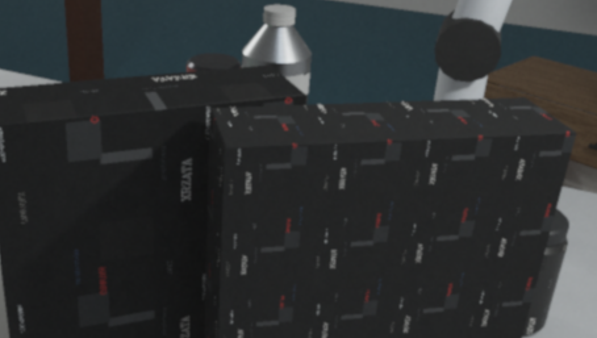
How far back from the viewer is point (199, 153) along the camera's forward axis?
43.4 centimetres

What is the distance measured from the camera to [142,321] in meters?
0.473

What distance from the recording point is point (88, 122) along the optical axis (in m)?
0.396

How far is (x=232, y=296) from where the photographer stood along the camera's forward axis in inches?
16.33

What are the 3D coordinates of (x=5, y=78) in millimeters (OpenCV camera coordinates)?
(-491, -152, 1162)

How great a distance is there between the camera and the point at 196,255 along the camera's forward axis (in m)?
0.468

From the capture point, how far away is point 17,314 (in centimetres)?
43.2

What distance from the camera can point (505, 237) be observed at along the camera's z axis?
0.444 m

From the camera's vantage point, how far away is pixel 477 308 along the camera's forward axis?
466mm

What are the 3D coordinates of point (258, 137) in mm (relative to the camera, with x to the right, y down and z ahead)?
(-22, -17, 383)

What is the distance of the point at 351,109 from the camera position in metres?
0.428
